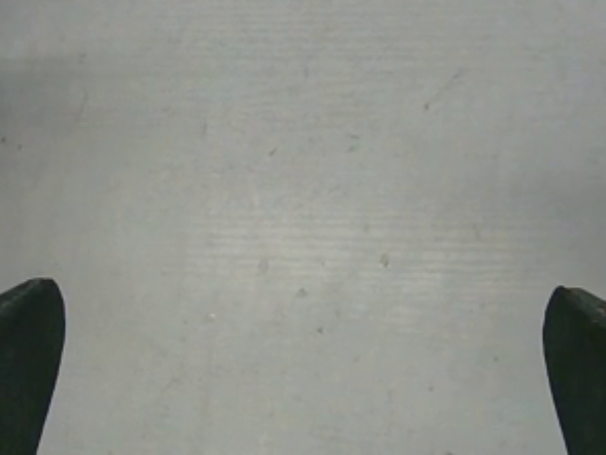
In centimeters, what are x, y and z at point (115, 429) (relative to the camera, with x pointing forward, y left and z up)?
(35.4, 8.2, -8.8)

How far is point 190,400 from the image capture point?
1.136 feet

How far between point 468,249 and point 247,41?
0.460 feet

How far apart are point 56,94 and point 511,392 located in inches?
10.03

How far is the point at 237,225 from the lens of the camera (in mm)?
355

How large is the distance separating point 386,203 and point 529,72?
0.263ft

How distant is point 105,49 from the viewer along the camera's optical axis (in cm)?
39.3

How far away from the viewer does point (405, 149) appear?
33.9 cm

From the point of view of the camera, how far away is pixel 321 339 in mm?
334

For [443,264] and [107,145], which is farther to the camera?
[107,145]

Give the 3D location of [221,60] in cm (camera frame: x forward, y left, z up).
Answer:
(37.3, 3.8, 7.8)

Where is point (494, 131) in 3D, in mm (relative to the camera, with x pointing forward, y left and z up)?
(329, -79, 40)

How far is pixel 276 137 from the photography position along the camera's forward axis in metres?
0.357

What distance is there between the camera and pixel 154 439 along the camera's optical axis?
0.348 metres

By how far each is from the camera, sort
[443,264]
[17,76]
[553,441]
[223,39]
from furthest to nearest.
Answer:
1. [17,76]
2. [223,39]
3. [443,264]
4. [553,441]

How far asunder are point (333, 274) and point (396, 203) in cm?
4.0

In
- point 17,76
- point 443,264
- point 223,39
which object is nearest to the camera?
point 443,264

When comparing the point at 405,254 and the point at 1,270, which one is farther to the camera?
the point at 1,270

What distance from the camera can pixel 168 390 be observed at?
0.350 meters

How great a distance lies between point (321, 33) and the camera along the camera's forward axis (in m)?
0.360

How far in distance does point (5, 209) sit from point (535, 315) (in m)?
0.252

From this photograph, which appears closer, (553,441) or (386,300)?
(553,441)

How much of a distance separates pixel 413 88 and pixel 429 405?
0.132m
